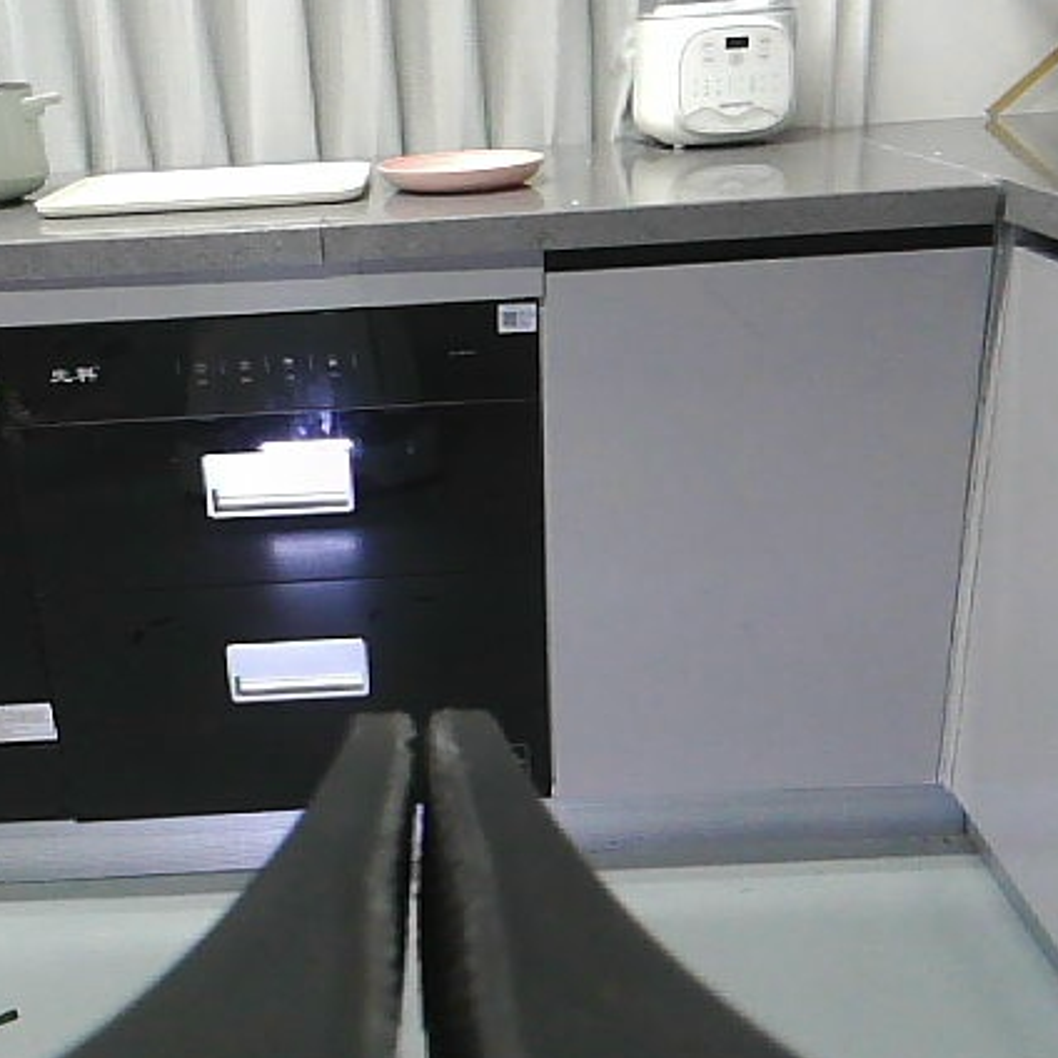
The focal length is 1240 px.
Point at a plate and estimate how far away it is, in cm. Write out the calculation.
Location: (482, 170)
Endpoints: (380, 170), (537, 170)
Apparent size = 537 − 380 = 157 px
True size ≈ 18.2 cm
Depth = focal length × true size / apparent size = 1240 × 18.2 / 157 = 143.7 cm
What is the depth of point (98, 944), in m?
1.506
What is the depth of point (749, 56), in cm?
160.8
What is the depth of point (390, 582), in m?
1.431
